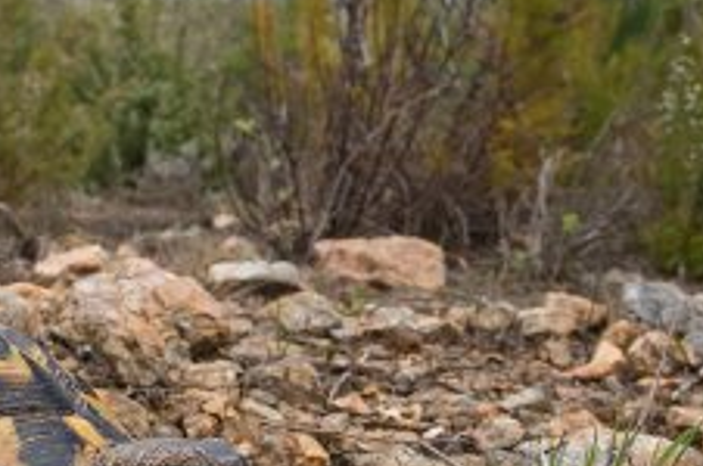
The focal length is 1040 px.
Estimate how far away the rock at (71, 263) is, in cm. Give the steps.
Opposite edges: (32, 273), (109, 253)
Real span ≈ 4.4 cm
Span in pixels = √((109 − 32)² + (273 − 253)²) = 80 px
Depth = focal length × real span ÷ span in pixels = 1040 × 4.4 ÷ 80 = 57.2 cm
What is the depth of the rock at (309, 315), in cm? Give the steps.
Opposite edges: (270, 309), (340, 315)
Real span ≈ 3.5 cm
Span in pixels = √((340 − 270)² + (315 − 309)²) = 70 px
Depth = focal length × real span ÷ span in pixels = 1040 × 3.5 ÷ 70 = 52.0 cm
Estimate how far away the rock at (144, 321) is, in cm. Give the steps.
Opposite edges: (54, 319), (236, 334)
Real span ≈ 7.7 cm
Span in pixels = √((236 − 54)² + (334 − 319)²) = 183 px
Depth = focal length × real span ÷ span in pixels = 1040 × 7.7 ÷ 183 = 43.8 cm
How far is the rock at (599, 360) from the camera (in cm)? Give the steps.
Opposite edges: (613, 341), (575, 379)
Real span ≈ 2.4 cm
Span in pixels = √((613 − 575)² + (379 − 341)²) = 54 px
Depth = focal length × real span ÷ span in pixels = 1040 × 2.4 ÷ 54 = 46.2 cm
